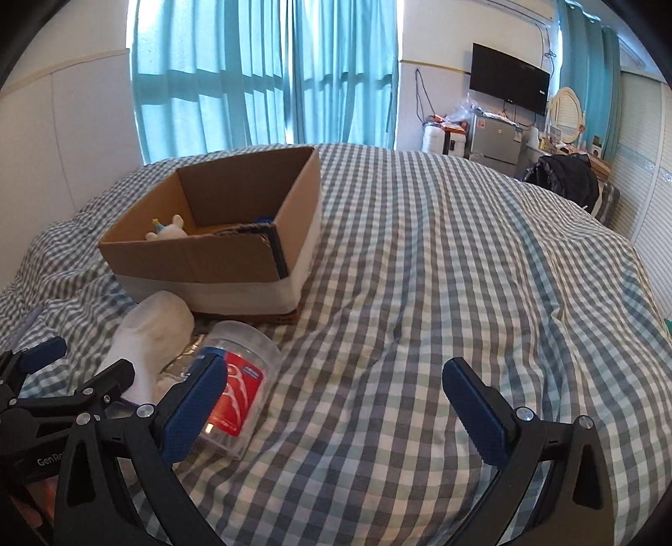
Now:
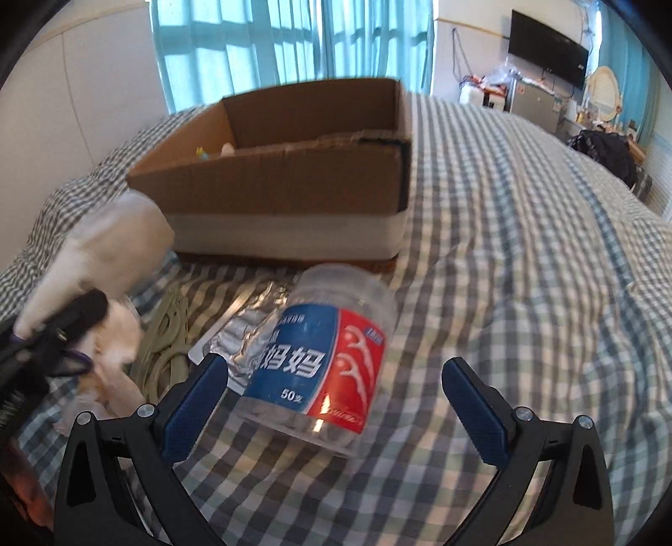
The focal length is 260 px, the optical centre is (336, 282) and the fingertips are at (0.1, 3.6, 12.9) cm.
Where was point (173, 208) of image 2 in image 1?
[130, 272]
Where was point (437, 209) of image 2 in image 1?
[347, 264]
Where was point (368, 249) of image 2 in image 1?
[268, 306]
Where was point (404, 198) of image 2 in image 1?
[283, 269]
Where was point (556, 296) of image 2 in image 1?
[447, 337]
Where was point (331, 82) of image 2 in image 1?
[259, 156]
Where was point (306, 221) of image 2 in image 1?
[219, 287]
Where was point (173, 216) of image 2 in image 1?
[131, 278]
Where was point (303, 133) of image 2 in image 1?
[237, 201]
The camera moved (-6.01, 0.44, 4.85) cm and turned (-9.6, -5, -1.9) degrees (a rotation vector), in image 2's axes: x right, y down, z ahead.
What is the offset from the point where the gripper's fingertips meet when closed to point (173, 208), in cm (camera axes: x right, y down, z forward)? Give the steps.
In image 1: (130, 272)
Lens distortion: too large to triangulate
Depth by eye ≈ 16.0 cm
Right of the camera ≈ -12.1 cm
Down from the camera ≈ -5.4 cm
Offset = (right, down, depth) - fingertips = (-12.1, -5.4, 16.0) - (0.1, 3.6, 12.9) = (-12.2, -9.0, 3.1) cm
If I closed now, would that point be between the fingertips? no
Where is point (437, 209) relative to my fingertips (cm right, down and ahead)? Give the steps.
In image 1: (347, 264)
Lens distortion: too large to triangulate
Depth by eye ≈ 23.2 cm
Right of the camera ≈ 9.8 cm
Down from the camera ≈ -7.0 cm
Offset = (right, down, depth) - fingertips = (9.8, -7.0, 23.2) - (0.1, 3.6, 12.9) = (9.7, -10.6, 10.3) cm
If I closed now, would that point be between the fingertips? no
